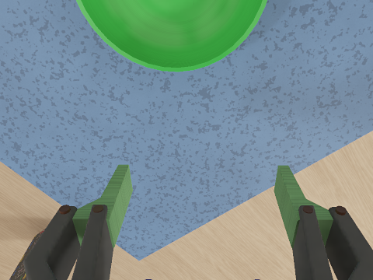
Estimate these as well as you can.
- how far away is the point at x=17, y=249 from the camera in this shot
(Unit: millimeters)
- The distance between the lens and the point at x=17, y=249 is 1779 mm.
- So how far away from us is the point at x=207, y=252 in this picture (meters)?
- The point at x=207, y=252 sits 1.766 m from the camera.
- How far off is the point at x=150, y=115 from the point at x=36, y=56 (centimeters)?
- The point at x=150, y=115 lies at a distance from the point at x=36, y=56 of about 10.2 cm.
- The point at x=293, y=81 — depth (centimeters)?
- The point at x=293, y=81 sits 25.0 cm from the camera.
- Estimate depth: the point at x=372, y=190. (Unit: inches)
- The point at x=372, y=190 lies at roughly 58.6 in from the camera.
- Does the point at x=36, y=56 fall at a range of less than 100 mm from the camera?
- No.
